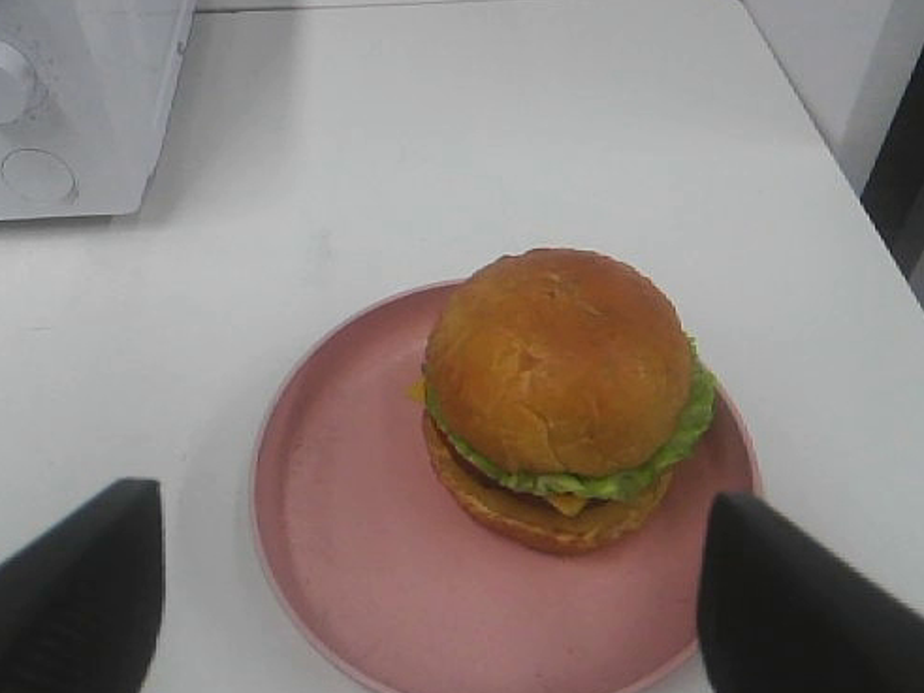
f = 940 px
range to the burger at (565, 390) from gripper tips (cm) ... 19.7
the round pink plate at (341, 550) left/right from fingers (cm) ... 3.5 to the left
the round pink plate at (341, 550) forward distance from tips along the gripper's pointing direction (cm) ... 20.5
